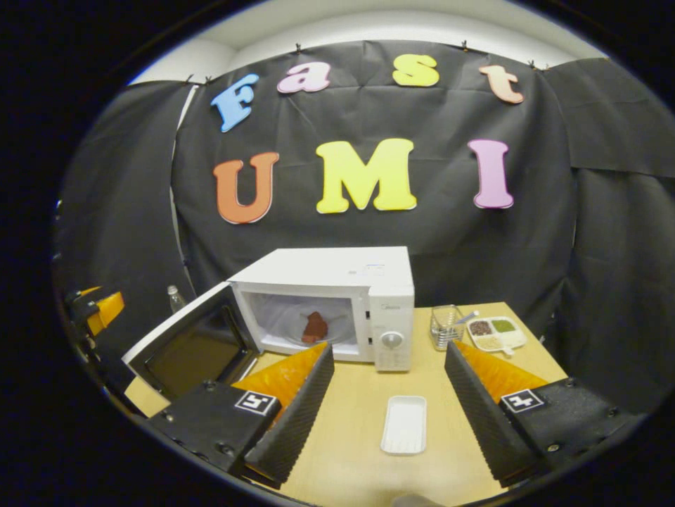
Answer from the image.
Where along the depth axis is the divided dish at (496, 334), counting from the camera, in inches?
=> 18.8 in
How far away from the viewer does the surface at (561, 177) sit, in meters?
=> 0.544 m
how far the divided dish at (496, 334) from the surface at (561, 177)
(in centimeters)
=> 82.2 cm
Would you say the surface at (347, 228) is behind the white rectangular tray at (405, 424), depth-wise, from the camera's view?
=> yes
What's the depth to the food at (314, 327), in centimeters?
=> 59.6 cm
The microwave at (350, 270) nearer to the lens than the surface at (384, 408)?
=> no
